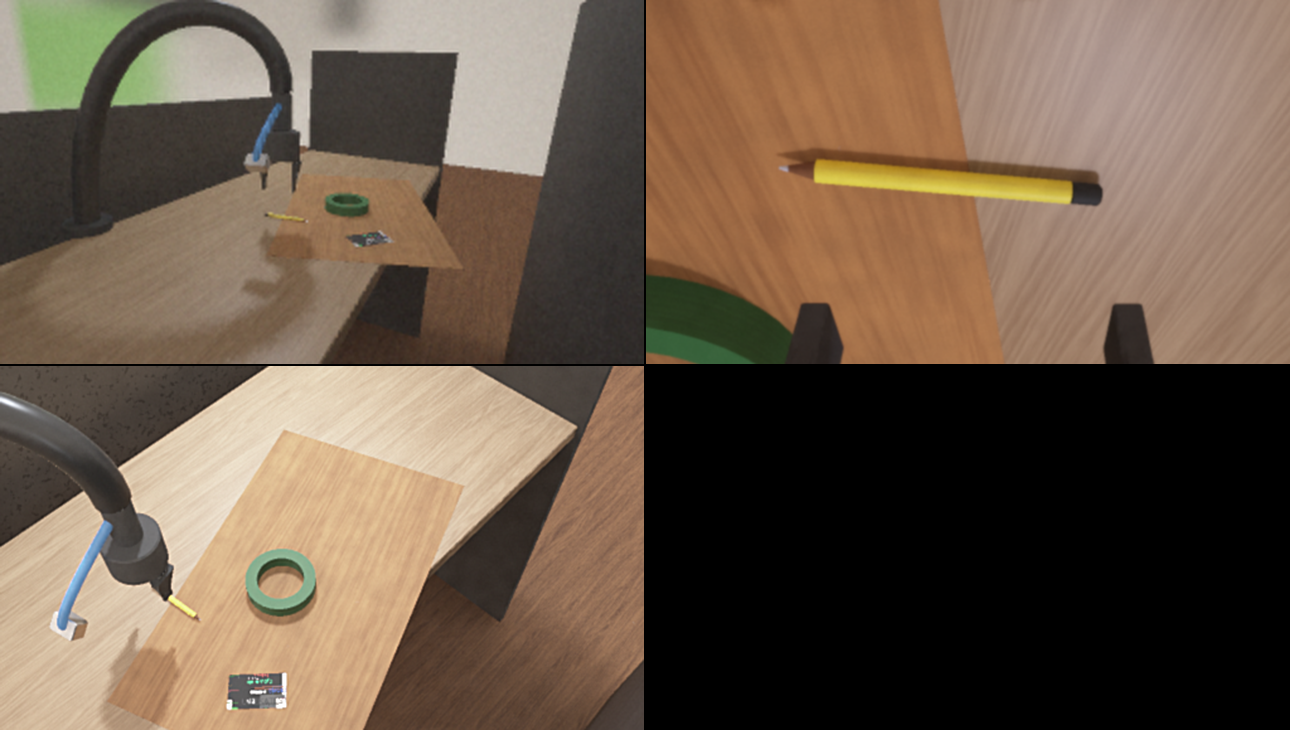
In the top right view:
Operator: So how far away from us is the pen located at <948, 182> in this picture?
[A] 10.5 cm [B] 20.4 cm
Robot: [B] 20.4 cm
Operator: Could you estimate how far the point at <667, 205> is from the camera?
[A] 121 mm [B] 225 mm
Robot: [B] 225 mm
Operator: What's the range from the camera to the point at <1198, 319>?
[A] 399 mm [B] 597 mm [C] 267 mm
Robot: [C] 267 mm
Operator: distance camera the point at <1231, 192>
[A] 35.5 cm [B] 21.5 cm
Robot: [B] 21.5 cm
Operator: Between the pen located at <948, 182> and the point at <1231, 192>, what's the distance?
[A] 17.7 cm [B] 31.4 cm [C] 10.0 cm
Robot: [C] 10.0 cm
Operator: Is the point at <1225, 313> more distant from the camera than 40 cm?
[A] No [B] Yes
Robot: [A] No
